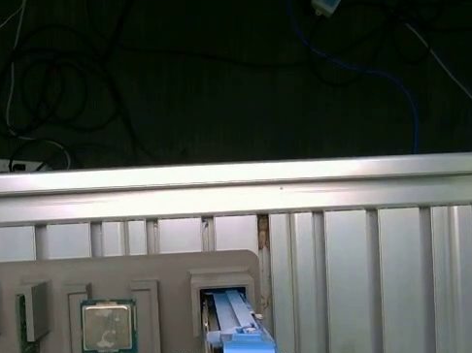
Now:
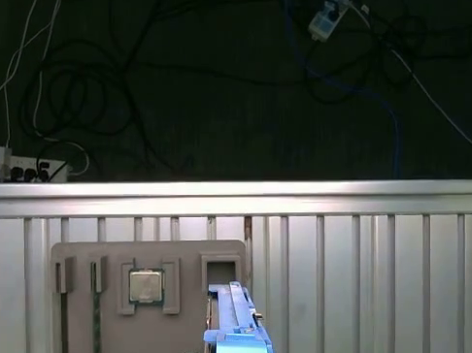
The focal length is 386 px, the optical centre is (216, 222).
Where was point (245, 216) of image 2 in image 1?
[258, 215]
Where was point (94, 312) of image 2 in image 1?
out of view
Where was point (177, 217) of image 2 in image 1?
[155, 220]
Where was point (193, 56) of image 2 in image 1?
[183, 39]
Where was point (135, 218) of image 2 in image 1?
[92, 224]
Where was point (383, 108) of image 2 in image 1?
[398, 89]
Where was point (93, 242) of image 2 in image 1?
[29, 262]
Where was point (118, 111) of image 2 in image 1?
[101, 103]
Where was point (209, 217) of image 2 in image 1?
[204, 218]
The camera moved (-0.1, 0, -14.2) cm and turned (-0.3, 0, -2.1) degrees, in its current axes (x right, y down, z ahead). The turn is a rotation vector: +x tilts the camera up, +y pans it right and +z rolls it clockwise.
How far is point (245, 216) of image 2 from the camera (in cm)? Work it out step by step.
Match in image 1: (258, 215)
Lens distortion: small
With the camera's turn undone = (258, 215) rotated by (0.3, 0, 2.1) degrees = (258, 215)
Shift in x = 258 − 245 = 13 px
Pixels from centre = 258 − 216 = 42 px
Depth = (focal length × move right − pixels from centre × move ahead) / shift = (386 × (-0.1) − 42 × (-14.2)) / 13 = (-38.6 − (-596.4)) / 13 = 557.8 / 13 = 42.9 cm
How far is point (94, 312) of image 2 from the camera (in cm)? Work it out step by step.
Match in image 1: out of view, so can't triangulate
Depth by eye ≈ 39.2 cm
